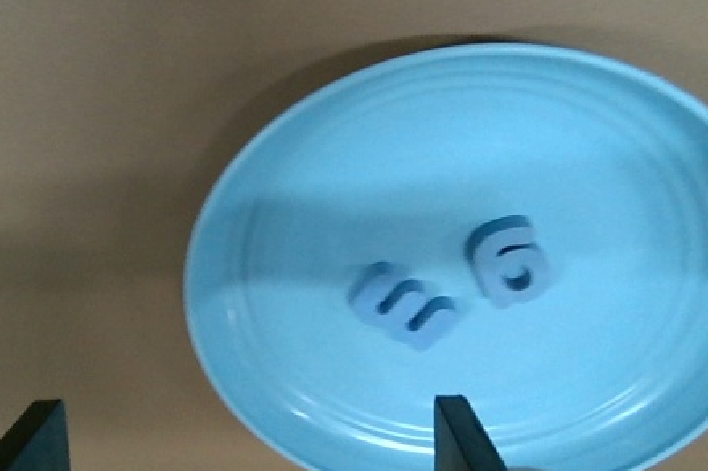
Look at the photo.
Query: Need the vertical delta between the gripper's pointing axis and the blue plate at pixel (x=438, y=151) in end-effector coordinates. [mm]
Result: Up: 63 millimetres
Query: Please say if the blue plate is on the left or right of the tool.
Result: Right
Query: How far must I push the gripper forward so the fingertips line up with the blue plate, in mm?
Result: 51 millimetres
